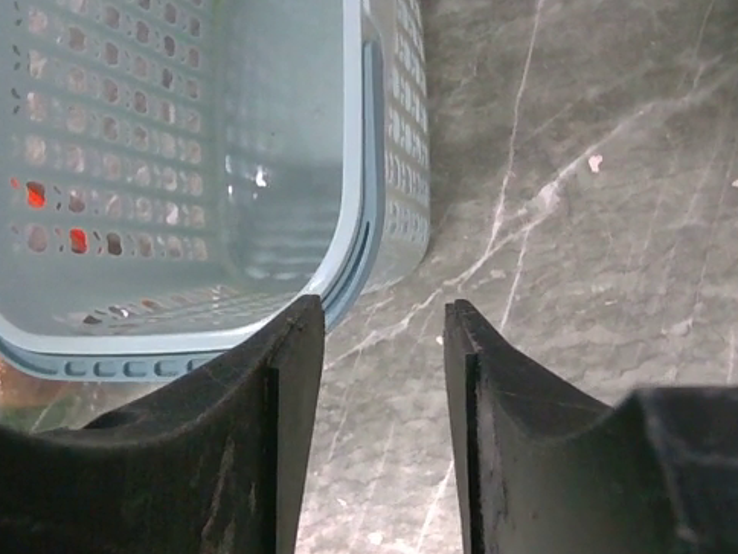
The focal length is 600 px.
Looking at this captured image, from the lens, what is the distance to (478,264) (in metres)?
0.36

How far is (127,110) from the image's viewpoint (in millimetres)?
358

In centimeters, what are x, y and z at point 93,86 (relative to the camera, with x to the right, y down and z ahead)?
(-15.3, -10.7, 33.6)

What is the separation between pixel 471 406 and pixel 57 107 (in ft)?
0.99

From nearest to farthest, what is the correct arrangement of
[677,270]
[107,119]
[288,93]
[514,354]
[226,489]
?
[226,489] < [514,354] < [677,270] < [107,119] < [288,93]

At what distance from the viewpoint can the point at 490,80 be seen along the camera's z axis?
363 millimetres

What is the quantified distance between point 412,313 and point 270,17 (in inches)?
9.19

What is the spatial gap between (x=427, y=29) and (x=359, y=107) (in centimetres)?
20.0

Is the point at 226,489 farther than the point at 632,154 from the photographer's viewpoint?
No

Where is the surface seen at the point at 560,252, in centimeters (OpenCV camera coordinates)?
(11.3, -1.4, 34.7)

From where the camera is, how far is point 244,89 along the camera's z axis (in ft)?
1.40

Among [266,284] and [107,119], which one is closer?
[107,119]

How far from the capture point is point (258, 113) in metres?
0.42

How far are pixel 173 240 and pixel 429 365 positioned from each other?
181mm

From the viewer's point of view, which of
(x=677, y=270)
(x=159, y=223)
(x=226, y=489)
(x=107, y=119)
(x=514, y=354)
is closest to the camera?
(x=226, y=489)

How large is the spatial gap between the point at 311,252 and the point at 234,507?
0.33 meters

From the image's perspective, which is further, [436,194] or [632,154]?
[436,194]

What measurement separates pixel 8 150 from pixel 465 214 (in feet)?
0.80

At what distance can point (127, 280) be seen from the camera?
1.141ft

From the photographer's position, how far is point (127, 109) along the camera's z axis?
0.36m

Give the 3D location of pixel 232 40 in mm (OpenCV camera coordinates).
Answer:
(-99, -173, 433)

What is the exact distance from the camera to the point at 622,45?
13.17 inches

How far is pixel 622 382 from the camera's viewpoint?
33.4 cm
